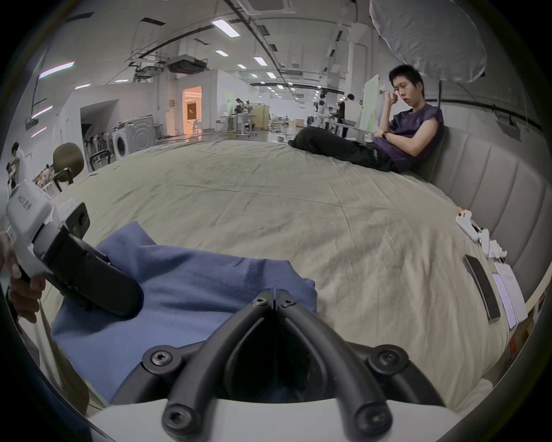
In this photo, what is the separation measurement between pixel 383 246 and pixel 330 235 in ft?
0.29

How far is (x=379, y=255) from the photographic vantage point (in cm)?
19.4

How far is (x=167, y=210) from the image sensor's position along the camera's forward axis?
0.24m

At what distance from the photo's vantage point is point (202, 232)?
0.676 ft

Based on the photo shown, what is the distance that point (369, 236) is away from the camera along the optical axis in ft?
0.75

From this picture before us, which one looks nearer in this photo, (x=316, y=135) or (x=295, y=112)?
(x=316, y=135)

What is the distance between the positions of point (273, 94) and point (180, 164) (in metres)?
7.14

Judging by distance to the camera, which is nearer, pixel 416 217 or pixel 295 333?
pixel 295 333

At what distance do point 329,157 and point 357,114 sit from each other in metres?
5.37

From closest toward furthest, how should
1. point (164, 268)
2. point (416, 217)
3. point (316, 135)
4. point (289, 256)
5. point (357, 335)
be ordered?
point (357, 335)
point (164, 268)
point (289, 256)
point (416, 217)
point (316, 135)

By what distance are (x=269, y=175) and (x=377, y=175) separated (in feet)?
1.44

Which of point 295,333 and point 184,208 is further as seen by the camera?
point 184,208

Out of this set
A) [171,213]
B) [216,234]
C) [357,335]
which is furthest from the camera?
[171,213]

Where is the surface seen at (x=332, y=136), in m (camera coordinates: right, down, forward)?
(0.260, -0.393, 0.668)

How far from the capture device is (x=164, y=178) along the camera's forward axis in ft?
1.19

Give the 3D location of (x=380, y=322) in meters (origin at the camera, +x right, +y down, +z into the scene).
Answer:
(0.101, 0.098, 0.117)

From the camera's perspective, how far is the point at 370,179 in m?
0.48

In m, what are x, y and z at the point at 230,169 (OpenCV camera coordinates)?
(-0.128, -0.146, 0.432)

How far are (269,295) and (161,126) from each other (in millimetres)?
8164

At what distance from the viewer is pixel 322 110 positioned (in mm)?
3269

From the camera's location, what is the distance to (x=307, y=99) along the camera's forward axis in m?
5.38

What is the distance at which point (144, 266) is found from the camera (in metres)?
0.13

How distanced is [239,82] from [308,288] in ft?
25.82
